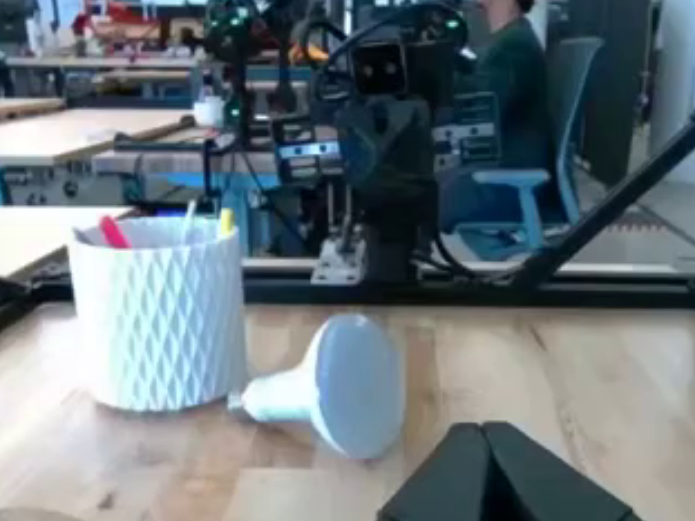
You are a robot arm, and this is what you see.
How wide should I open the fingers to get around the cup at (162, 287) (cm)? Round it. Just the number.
11
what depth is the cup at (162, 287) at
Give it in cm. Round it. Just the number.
49
